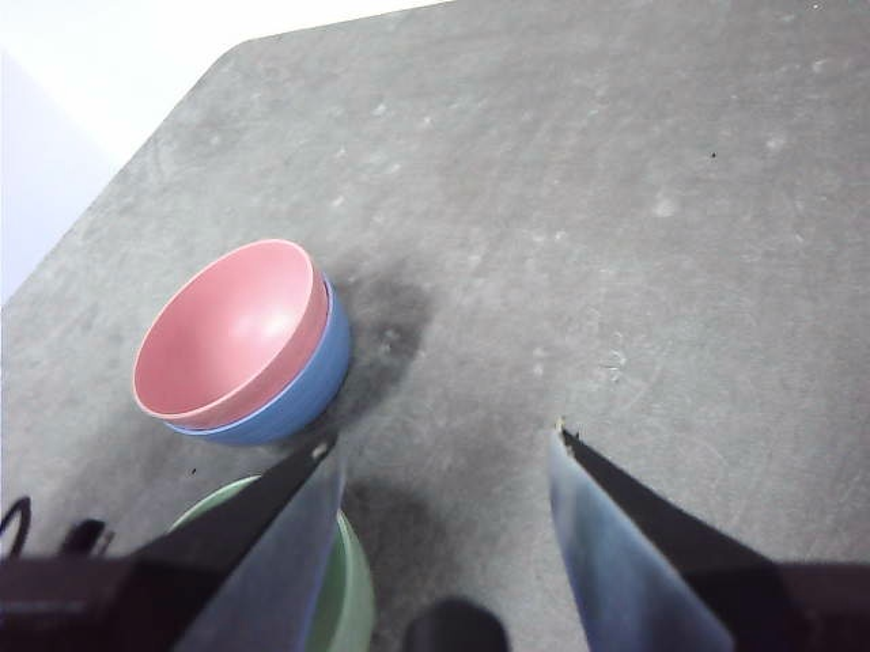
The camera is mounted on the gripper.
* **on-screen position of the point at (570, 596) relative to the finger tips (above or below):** below
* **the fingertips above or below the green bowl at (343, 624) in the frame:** above
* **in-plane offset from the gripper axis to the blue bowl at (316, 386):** 83 millimeters to the left, 107 millimeters down
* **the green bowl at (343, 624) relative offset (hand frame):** 51 millimeters to the left, 179 millimeters down, 117 millimeters forward
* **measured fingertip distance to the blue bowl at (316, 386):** 272 millimeters
